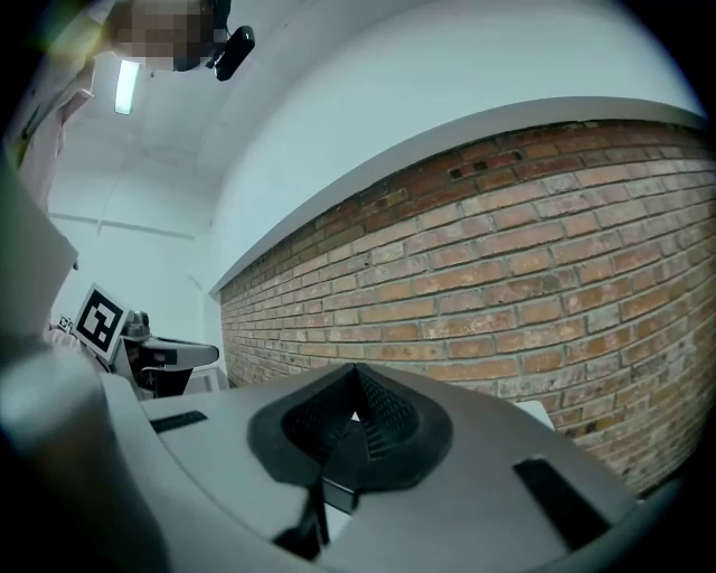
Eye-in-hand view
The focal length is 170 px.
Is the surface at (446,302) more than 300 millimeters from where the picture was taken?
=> yes
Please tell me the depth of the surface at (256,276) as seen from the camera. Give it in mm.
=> It's 1021 millimeters away.
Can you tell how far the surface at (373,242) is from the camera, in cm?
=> About 53.2 centimeters.
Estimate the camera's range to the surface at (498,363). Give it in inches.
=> It's roughly 12.1 inches from the lens.
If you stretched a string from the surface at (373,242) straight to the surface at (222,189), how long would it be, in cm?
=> Approximately 253.2 centimeters.
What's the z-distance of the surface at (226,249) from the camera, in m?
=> Estimated at 1.108 meters.
